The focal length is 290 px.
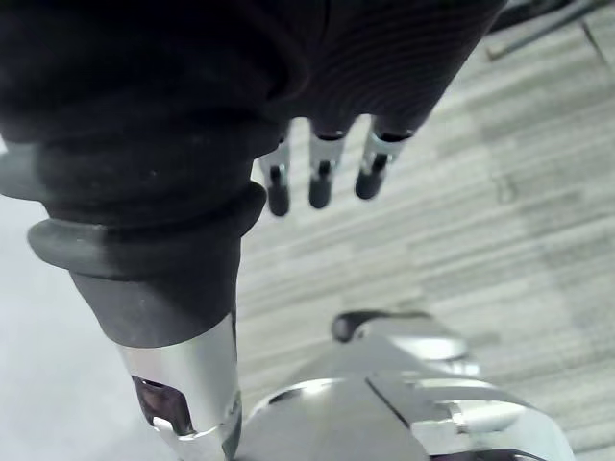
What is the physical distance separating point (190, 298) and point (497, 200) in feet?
2.190

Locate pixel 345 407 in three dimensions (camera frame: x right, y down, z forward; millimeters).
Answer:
(26, 94, 164)

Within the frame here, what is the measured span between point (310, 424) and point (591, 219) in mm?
668

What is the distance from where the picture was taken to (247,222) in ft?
0.228

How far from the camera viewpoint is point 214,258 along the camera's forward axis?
2.64 inches

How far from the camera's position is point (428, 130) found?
0.643 metres

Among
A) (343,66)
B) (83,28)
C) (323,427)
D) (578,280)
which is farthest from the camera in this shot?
(578,280)

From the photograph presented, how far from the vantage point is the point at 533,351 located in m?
0.513

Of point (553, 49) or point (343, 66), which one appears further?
point (553, 49)

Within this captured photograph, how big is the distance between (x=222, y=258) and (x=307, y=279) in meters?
0.584

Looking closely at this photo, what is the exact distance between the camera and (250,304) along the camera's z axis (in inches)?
26.39

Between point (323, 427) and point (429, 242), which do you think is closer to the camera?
point (323, 427)

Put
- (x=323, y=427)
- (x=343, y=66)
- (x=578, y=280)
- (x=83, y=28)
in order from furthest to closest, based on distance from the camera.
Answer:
(x=578, y=280), (x=323, y=427), (x=343, y=66), (x=83, y=28)

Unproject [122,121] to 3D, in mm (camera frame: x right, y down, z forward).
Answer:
(-28, -19, 45)

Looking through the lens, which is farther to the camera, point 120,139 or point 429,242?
point 429,242

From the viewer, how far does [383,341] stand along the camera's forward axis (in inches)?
10.29

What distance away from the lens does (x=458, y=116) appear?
632mm

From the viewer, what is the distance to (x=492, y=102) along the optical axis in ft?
2.034

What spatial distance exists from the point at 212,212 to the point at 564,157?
0.751m

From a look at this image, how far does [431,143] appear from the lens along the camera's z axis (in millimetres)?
635

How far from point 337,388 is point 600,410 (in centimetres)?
59.7

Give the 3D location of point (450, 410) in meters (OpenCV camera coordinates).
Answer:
(0.081, 0.090, 0.155)

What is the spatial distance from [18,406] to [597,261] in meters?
0.932
